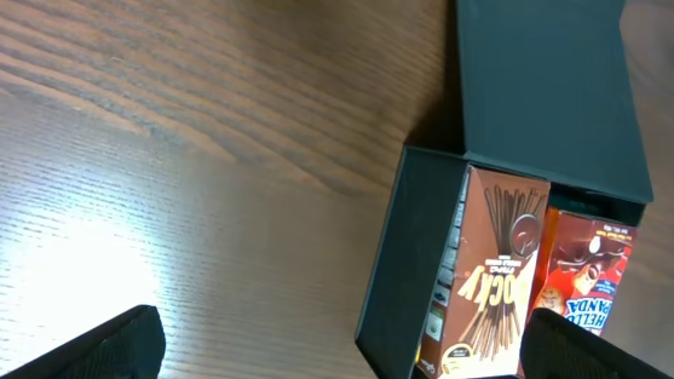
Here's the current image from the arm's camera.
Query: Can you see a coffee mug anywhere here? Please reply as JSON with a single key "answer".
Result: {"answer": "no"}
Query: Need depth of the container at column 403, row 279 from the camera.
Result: 30.1 centimetres
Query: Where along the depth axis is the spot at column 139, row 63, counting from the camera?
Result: 25.2 centimetres
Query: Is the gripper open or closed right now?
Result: The gripper is open.
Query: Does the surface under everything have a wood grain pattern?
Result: Yes, it has a visible wood grain.
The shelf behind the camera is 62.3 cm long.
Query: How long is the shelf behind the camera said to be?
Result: 62.3 cm
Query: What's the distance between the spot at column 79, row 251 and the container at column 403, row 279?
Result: 22.9 centimetres
